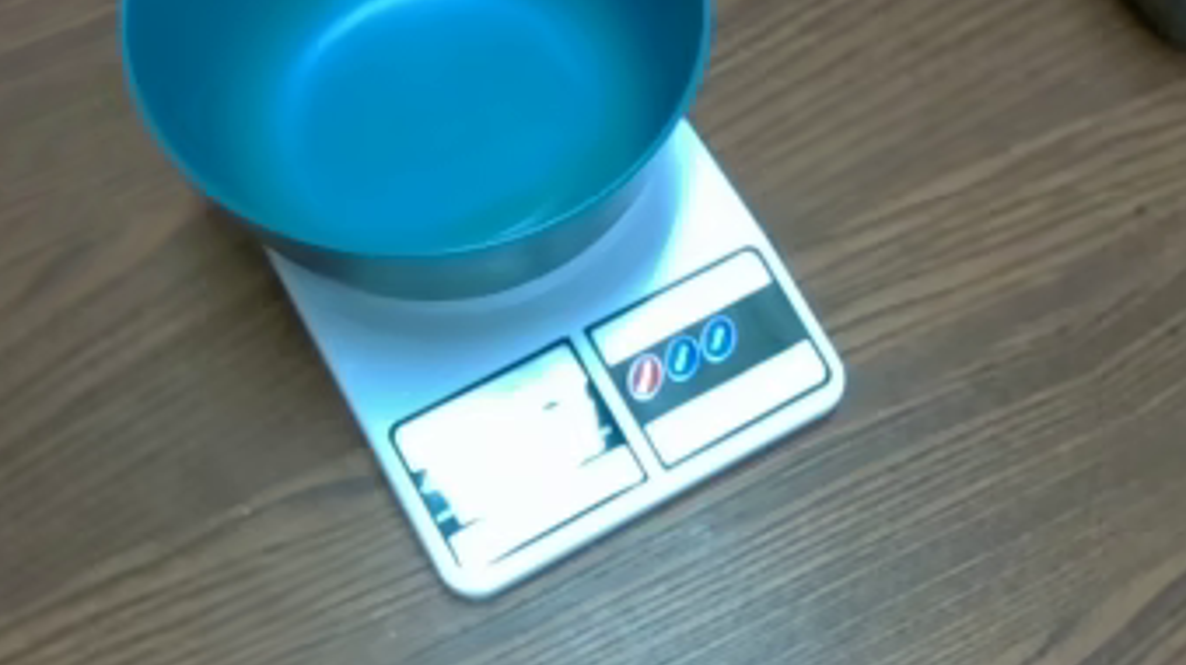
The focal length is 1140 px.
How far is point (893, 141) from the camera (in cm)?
43.6
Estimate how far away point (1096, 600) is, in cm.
38.3
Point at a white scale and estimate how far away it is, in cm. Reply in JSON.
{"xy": [565, 397], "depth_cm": 37.5}
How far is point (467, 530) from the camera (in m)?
0.363
